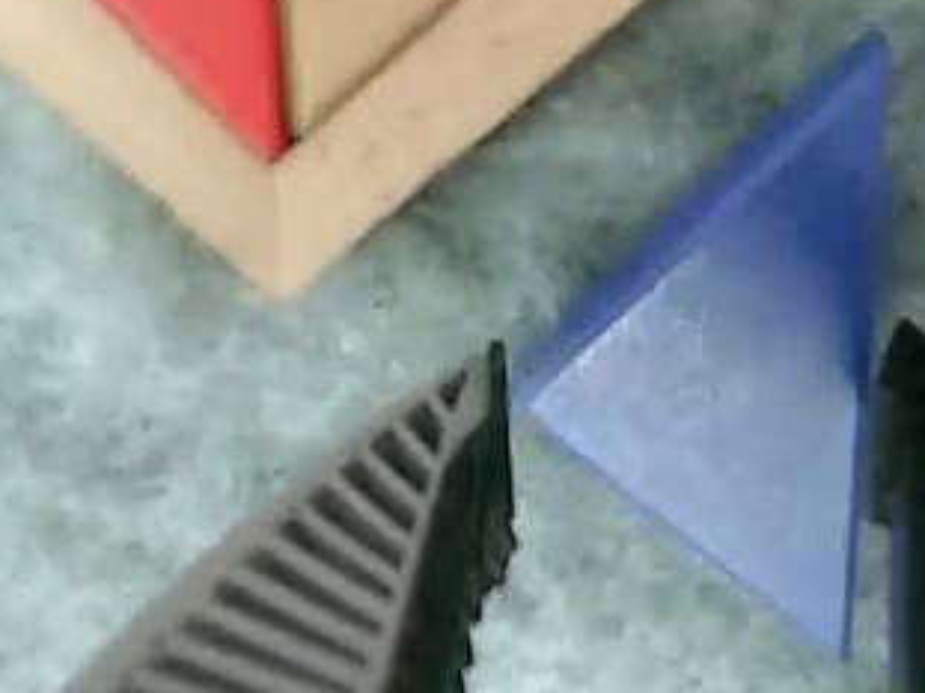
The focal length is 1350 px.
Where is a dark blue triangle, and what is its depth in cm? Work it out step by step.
Pixel: (745, 364)
Opposite edges: (558, 325), (875, 346)
Apparent size = sqrt((875 - 558)^2 + (346 - 325)^2) = 318 px
Real size ≈ 2.9 cm
Distance from the camera = focal length * real size / apparent size = 1350 * 2.9 / 318 = 12.3 cm
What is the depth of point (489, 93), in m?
0.11
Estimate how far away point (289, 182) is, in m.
0.12
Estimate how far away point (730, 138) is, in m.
0.12
